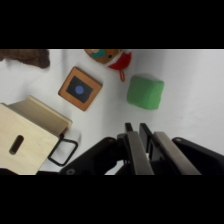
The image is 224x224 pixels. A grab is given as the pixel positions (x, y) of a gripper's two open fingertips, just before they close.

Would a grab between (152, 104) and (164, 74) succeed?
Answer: No

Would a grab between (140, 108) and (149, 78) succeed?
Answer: Yes

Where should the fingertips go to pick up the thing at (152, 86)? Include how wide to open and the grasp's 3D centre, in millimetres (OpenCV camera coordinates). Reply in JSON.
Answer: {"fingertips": [[141, 108], [150, 78]], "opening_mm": 90, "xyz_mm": [96, -56, 350]}

